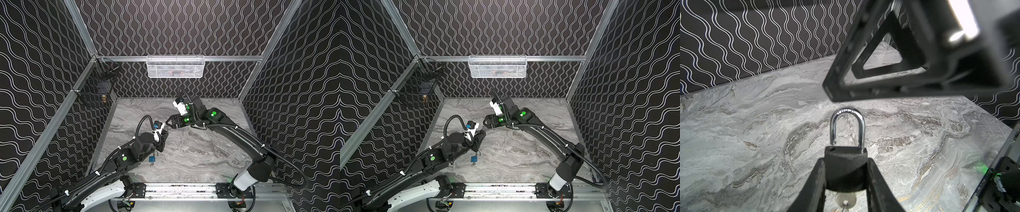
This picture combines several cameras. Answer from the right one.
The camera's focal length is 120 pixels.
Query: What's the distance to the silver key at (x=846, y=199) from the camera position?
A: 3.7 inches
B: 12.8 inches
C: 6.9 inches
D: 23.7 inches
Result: A
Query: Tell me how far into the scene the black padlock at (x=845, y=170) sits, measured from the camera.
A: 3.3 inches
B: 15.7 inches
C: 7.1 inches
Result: A
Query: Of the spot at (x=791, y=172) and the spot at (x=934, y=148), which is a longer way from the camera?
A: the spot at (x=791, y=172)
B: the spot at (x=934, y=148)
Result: B
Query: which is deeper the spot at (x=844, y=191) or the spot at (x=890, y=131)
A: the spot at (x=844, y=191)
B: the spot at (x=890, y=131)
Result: B
